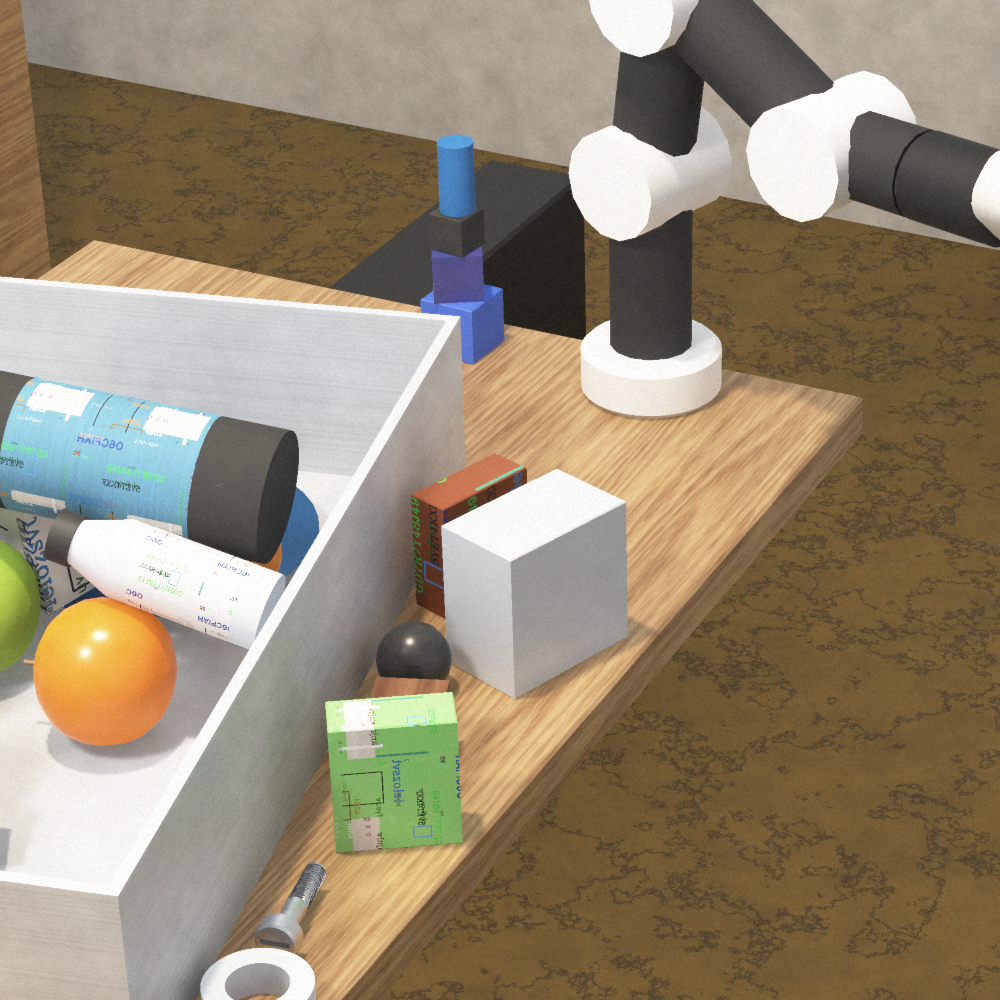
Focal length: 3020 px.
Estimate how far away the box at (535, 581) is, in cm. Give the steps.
Actual size ≈ 11.6 cm
Edges: (532, 481), (540, 684)
Apparent size = √((540 - 532)² + (684 - 481)²) = 203 px
Distance = focal length · actual size / apparent size = 3020 · 11.6 / 203 = 172.6 cm
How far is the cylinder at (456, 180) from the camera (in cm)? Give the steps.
Actual size ≈ 5.4 cm
Edges: (455, 135), (457, 216)
Apparent size = √((457 - 455)² + (216 - 135)²) = 81 px
Distance = focal length · actual size / apparent size = 3020 · 5.4 / 81 = 201.3 cm
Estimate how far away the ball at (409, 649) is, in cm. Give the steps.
Actual size ≈ 4.0 cm
Edges: (378, 648), (450, 651)
Apparent size = √((450 - 378)² + (651 - 648)²) = 72 px
Distance = focal length · actual size / apparent size = 3020 · 4.0 / 72 = 167.8 cm
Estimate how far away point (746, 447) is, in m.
1.952
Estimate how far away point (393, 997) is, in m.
2.882
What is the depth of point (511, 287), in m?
3.253
